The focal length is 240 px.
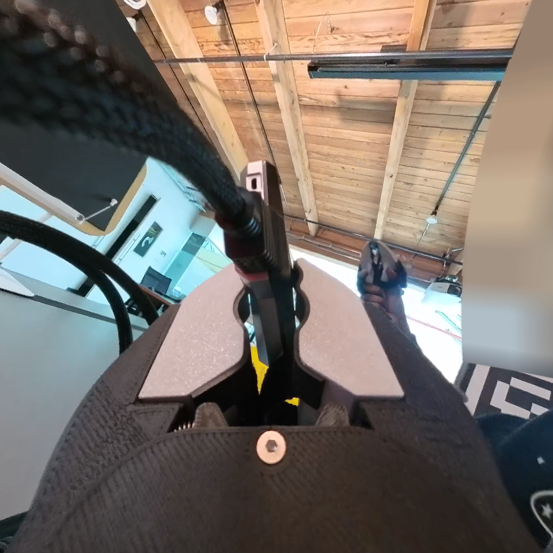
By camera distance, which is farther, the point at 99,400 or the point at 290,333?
the point at 290,333

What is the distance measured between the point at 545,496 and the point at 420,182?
3.518m

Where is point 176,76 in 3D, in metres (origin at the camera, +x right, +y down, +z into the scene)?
(-1.407, -2.810, 3.452)

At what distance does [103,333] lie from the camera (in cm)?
44.3

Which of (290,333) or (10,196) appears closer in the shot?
(290,333)

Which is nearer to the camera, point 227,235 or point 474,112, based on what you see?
point 227,235

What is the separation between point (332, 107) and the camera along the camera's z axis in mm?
2787

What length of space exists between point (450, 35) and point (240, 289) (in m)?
2.846

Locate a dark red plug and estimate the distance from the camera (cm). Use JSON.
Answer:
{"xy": [250, 255], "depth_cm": 8.6}

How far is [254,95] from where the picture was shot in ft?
10.296

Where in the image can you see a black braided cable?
(76, 91)

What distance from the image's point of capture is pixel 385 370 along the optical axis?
69 millimetres

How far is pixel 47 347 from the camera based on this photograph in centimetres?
27.9

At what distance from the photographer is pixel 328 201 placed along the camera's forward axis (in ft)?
14.045

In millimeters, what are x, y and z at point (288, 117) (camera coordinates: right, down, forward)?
(142, -1843, 2870)

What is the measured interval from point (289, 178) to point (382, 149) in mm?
1670

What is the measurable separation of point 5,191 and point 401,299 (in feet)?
16.234

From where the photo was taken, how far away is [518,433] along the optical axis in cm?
28.1

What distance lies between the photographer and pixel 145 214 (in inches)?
193.44
